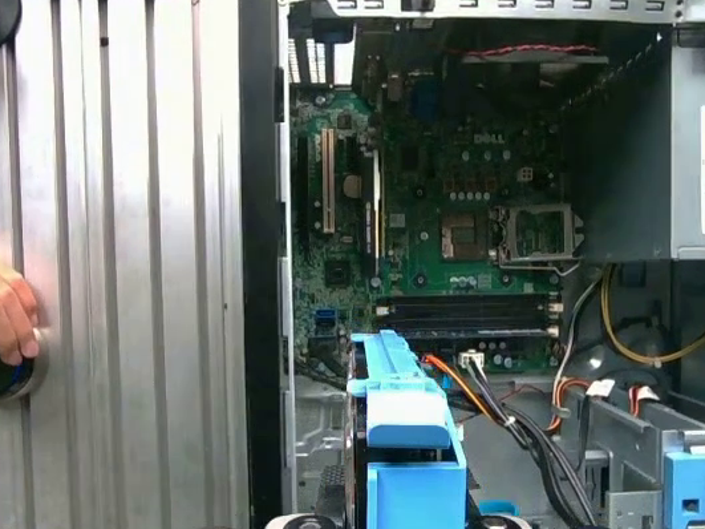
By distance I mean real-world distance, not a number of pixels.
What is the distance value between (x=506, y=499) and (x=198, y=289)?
0.34 meters

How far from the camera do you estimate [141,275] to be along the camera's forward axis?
466mm

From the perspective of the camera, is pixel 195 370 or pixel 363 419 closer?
pixel 363 419

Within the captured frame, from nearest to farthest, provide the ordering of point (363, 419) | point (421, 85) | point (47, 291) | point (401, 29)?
point (363, 419), point (401, 29), point (421, 85), point (47, 291)

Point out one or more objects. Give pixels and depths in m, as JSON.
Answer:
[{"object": "disk", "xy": [405, 495], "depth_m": 0.107}]

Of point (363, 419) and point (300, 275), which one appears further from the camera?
point (300, 275)

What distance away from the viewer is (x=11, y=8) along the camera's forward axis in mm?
462

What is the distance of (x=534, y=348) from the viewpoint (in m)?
0.46

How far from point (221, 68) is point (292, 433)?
33.0cm

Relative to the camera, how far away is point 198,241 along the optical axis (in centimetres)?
46.8

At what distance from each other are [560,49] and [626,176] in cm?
11.1

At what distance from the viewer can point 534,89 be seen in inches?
14.80

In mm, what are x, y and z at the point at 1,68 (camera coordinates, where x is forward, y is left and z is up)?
(466, 305, 170)

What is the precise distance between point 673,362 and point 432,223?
24.8 cm

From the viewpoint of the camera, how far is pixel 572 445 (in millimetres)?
412

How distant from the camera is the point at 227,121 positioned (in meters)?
0.47

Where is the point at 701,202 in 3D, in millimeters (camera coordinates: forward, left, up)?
(320, -214, 38)

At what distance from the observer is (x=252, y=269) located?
0.29 m
